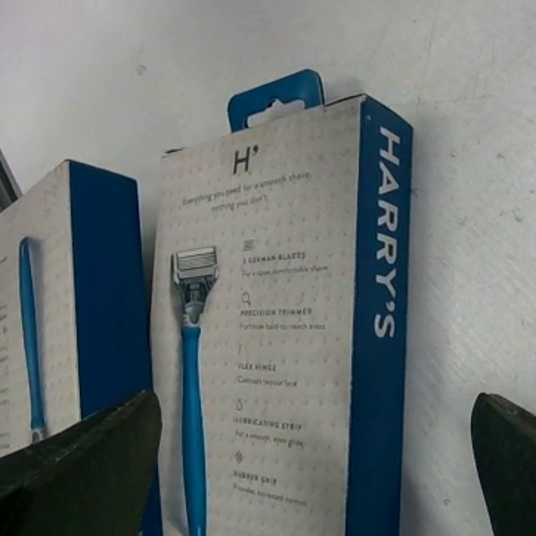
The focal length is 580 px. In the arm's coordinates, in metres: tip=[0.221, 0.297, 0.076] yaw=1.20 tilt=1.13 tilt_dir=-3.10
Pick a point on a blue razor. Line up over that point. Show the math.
Blue razor: pixel (192, 266)
Going straight down, the gripper lands at: (438, 394)
Gap right in the picture ~ -0.091 m
Gap up in the picture ~ 0.052 m
Picture right, in the arm's axes = (cos(yaw), sin(yaw)) = (cos(1.20), sin(1.20)) = (0.362, 0.932)
Picture up, in the arm's axes = (-sin(yaw), cos(yaw)) = (-0.932, 0.362)
Move = gap right * picture right + gap up * picture up = -0.091 * (0.362, 0.932) + 0.052 * (-0.932, 0.362) = (-0.081, -0.066) m
Goal = tip + move = (0.221, 0.297) + (-0.081, -0.066) = (0.140, 0.231) m
Length of the move = sqrt((-0.081)**2 + (-0.066)**2) = 0.104 m
Lined up before moving (within 0.02 m)? 0.104 >= 0.02, so no
